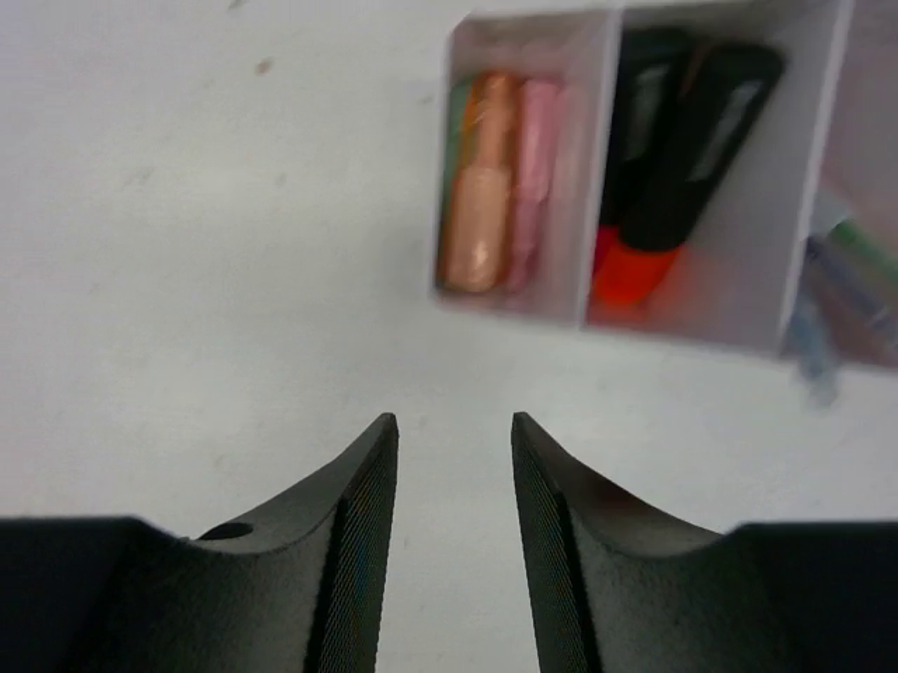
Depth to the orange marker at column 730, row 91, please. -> The camera is 164 millimeters from the orange marker at column 730, row 91.
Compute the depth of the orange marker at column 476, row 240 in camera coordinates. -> Roughly 196 millimeters from the viewpoint.
